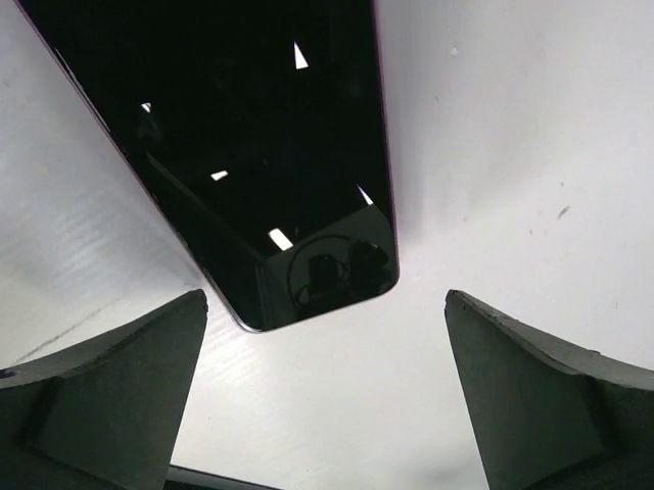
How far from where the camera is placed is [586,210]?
178 millimetres

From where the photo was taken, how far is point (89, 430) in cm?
7.6

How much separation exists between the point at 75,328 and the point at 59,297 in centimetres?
1.8

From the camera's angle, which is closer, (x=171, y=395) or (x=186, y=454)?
(x=171, y=395)

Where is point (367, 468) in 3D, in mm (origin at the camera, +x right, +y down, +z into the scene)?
(35, 202, 372)

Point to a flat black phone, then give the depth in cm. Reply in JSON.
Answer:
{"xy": [257, 153], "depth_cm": 11.3}

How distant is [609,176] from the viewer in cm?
16.5

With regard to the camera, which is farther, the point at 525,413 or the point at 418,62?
the point at 418,62

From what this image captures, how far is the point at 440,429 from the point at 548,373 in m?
0.301

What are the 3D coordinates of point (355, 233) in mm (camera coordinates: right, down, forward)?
(9, -7, 145)

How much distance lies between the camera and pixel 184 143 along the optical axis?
10.6 cm

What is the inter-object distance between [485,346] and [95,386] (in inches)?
3.72

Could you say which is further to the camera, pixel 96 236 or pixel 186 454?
pixel 186 454

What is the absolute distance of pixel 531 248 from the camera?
0.615 ft

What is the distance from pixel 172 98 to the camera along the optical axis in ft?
0.318

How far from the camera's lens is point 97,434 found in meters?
0.079

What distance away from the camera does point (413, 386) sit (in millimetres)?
265

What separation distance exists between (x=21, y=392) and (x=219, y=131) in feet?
0.237
